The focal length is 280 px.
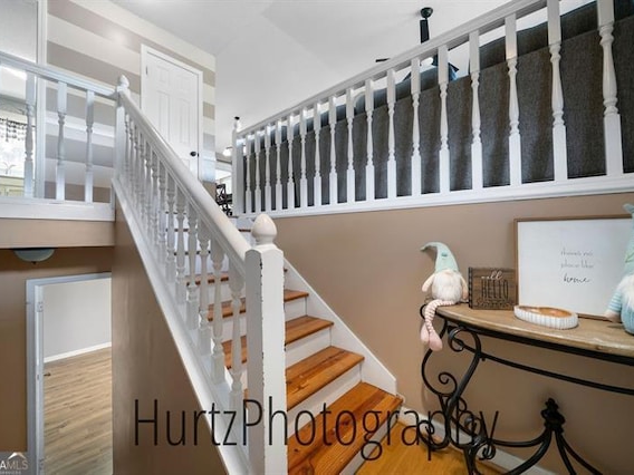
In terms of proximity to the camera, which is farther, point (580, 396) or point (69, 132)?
point (69, 132)

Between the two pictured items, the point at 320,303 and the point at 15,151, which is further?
the point at 15,151

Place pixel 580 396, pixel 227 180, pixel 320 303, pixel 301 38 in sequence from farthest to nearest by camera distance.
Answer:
pixel 227 180
pixel 301 38
pixel 320 303
pixel 580 396

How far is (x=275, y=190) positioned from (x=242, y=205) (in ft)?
1.56

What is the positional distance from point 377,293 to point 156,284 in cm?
125

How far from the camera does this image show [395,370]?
1.72 m

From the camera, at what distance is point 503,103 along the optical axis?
4.39 ft

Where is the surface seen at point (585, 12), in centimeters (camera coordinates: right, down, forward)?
(114, -95, 118)

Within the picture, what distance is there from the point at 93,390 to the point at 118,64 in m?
3.69

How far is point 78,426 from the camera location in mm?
2713

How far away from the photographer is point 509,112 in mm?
1308

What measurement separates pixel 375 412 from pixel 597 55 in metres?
1.93

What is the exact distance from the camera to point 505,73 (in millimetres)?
1337

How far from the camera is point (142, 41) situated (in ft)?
9.92

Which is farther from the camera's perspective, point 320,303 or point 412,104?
point 320,303

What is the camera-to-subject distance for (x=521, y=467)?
112 centimetres

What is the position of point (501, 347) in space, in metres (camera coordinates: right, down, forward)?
(0.90, 0.54, 1.36)

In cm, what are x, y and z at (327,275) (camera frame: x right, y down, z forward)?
(8, 29, 207)

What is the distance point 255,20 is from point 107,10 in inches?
56.8

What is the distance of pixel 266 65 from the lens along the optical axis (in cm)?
367

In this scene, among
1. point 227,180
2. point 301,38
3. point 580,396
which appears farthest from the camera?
point 227,180

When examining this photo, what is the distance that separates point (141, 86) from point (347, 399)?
360 cm

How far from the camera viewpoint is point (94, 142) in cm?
271
